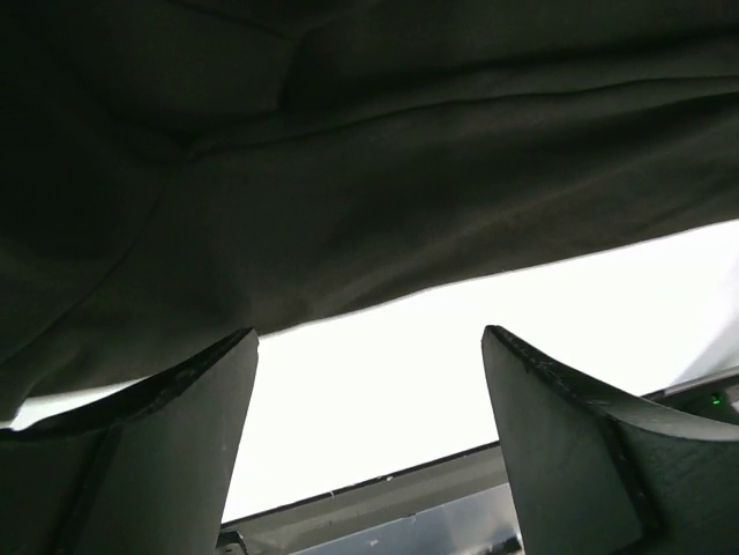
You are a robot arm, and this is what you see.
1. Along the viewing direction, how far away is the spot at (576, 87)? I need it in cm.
14.3 centimeters
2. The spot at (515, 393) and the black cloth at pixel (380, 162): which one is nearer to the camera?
the spot at (515, 393)
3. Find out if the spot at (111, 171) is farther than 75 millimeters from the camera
yep
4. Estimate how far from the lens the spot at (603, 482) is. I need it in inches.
2.8 inches
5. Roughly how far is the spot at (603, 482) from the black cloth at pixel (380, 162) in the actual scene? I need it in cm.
10.3 centimeters
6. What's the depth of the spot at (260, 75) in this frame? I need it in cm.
11.2 centimeters
